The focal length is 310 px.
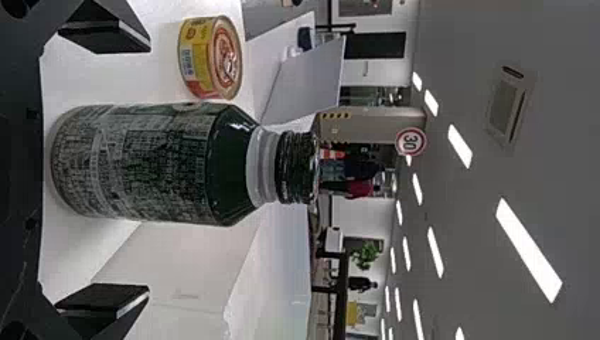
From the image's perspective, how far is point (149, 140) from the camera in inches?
5.91

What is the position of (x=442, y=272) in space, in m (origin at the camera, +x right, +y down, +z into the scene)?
(2.779, 2.036, 5.967)

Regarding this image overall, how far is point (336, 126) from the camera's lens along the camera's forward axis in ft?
28.284

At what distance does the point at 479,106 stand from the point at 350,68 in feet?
23.000

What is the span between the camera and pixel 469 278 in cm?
469.7

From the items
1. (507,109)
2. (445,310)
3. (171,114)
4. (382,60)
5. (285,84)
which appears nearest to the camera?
(171,114)

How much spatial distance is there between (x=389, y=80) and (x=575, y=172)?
356.19 inches

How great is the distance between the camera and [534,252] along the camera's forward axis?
3.033 metres

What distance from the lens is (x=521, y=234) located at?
3.253 meters

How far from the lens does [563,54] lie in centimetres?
271.0

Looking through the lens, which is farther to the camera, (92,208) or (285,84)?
(285,84)

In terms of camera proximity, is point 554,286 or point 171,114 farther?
point 554,286

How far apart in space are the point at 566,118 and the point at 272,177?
3435mm

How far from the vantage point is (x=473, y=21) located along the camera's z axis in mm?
5029

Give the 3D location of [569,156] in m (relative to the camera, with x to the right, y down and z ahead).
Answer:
(2.296, -0.105, 2.586)

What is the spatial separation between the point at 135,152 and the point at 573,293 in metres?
3.506

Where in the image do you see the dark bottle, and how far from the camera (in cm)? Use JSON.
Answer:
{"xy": [154, 163], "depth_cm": 14.8}

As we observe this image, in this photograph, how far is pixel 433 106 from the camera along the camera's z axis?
7.313m
